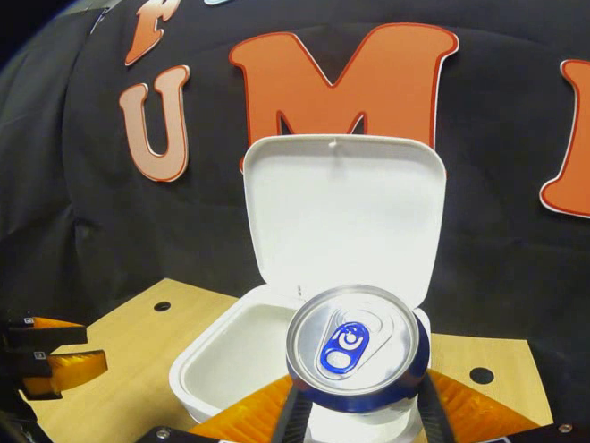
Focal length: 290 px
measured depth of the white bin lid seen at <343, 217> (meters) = 0.249
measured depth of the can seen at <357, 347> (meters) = 0.098
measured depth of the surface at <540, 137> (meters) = 0.265
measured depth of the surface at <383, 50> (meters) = 0.306
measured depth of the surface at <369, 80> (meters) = 0.334
